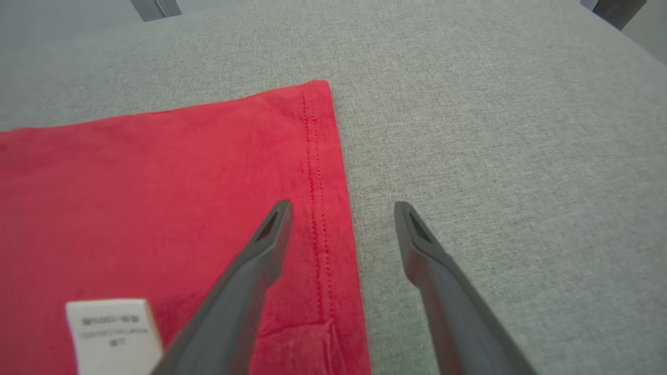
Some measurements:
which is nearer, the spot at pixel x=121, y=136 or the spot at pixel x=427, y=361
The closer one is the spot at pixel x=427, y=361.

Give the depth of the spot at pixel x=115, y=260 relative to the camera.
11.0 centimeters or so.

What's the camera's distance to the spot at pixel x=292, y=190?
The camera is 12.5 centimeters from the spot at pixel x=292, y=190.

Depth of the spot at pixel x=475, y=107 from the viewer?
About 14.9 centimeters.

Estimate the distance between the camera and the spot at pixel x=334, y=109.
Depth: 15.1 centimeters.

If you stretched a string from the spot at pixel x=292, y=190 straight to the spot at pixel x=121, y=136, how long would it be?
About 10.6 centimeters.

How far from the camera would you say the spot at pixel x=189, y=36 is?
Close to 20.3 centimeters.

